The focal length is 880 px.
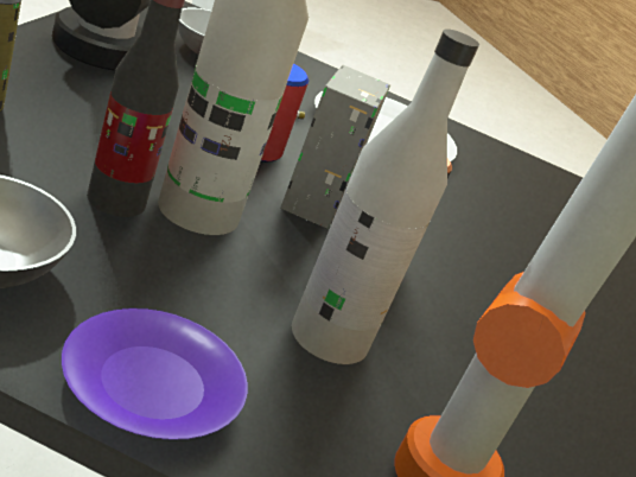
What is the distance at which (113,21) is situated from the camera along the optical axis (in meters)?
1.12

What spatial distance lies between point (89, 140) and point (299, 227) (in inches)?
9.93

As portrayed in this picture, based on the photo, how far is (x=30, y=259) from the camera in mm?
758

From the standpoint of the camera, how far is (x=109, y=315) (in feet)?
2.35

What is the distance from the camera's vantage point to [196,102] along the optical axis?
83.9 centimetres

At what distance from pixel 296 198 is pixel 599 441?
40.3 cm

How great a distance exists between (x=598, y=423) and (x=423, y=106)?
1.226 ft

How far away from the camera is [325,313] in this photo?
770 mm

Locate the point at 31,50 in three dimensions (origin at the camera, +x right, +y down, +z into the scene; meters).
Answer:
(-0.365, -0.239, 1.122)

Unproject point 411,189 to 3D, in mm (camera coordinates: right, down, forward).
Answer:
(74, -39, 700)

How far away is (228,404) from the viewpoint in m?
0.68

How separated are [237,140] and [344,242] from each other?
174 mm

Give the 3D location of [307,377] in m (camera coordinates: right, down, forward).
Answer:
(-0.009, 0.120, 0.760)

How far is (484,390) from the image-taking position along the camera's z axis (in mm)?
636

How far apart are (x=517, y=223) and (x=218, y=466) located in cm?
66.0

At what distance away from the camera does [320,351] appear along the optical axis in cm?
78.6

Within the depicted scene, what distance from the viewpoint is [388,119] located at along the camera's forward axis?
4.353 ft
